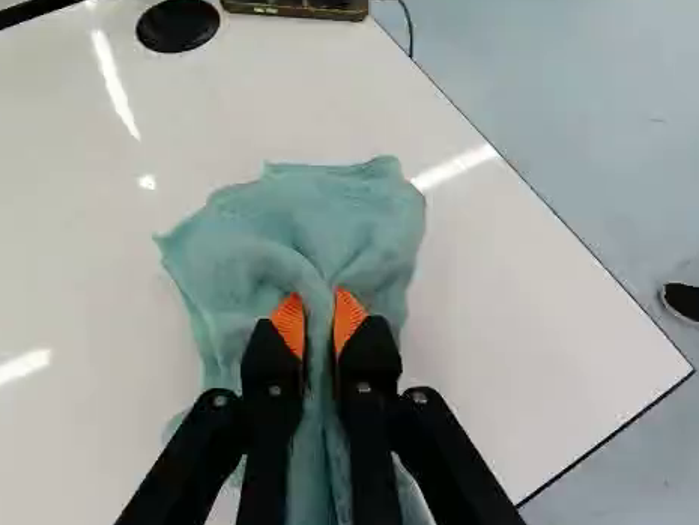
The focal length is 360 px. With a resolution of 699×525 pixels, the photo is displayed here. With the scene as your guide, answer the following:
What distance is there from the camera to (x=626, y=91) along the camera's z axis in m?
1.48

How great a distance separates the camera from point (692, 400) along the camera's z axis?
1043 mm

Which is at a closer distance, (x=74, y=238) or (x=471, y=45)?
(x=74, y=238)

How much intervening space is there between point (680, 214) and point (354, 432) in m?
1.62

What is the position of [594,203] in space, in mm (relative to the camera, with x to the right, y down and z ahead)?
(821, -201, 1275)

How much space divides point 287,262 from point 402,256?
53 mm

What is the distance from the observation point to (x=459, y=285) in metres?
0.27

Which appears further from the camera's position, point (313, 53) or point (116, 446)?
point (313, 53)

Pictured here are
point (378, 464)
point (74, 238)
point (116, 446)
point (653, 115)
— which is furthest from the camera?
point (653, 115)

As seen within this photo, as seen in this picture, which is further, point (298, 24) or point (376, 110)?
point (298, 24)

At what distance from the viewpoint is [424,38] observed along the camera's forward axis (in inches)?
60.21

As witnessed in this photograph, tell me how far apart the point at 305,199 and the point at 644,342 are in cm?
25.7

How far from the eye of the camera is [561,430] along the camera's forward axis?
0.790 feet

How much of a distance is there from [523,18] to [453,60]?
446mm

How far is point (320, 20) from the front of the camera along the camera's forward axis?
14.61 inches

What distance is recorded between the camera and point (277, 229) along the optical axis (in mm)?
165

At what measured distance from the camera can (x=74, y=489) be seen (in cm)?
20.2

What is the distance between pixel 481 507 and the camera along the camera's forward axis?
0.10 meters

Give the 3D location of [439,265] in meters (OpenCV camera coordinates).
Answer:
(0.067, 0.002, 0.277)

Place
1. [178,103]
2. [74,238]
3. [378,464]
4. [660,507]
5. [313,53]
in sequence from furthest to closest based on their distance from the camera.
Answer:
1. [660,507]
2. [313,53]
3. [178,103]
4. [74,238]
5. [378,464]

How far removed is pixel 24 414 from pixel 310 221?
22.9 cm

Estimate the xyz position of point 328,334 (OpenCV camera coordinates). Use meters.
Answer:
(-0.009, 0.028, 0.141)

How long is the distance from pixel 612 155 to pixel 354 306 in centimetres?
158.7
